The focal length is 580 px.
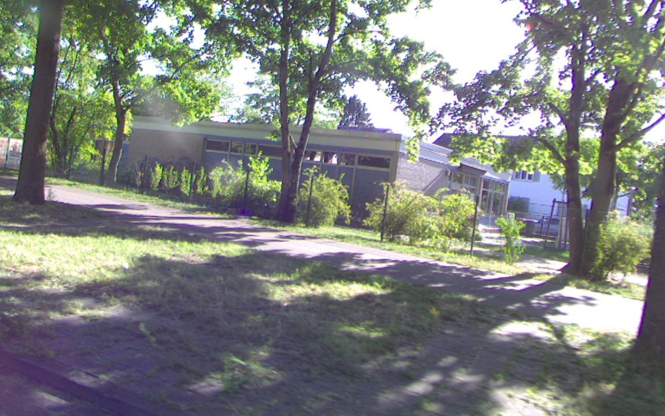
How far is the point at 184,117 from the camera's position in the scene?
24.8m

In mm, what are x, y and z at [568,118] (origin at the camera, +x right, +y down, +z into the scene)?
(6251, -2301, 15859)

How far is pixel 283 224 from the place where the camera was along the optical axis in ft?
56.8

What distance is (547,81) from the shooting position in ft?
54.9

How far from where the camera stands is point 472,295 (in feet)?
31.4

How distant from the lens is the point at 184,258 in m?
9.24

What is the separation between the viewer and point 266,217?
1949 cm

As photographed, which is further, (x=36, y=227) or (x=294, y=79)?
(x=294, y=79)

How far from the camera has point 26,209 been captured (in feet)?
38.4

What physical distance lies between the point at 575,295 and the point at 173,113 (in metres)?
17.5

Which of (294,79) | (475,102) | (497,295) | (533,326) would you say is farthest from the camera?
(294,79)

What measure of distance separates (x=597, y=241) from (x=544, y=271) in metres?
1.44

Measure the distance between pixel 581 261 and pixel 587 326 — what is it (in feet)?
23.4

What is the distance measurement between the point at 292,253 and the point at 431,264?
123 inches

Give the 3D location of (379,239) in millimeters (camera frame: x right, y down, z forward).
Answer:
(1418, 933, 18048)

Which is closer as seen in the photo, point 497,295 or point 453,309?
point 453,309

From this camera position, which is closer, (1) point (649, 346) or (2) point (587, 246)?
(1) point (649, 346)

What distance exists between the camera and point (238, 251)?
1070 cm

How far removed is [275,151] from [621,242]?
16536 millimetres

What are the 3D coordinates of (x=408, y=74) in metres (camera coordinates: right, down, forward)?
(2.65, -4.57, 20.65)

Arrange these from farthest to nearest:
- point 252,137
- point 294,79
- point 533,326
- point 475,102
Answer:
point 252,137
point 294,79
point 475,102
point 533,326

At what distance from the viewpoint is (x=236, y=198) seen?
64.9 feet

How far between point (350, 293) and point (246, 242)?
5080 mm
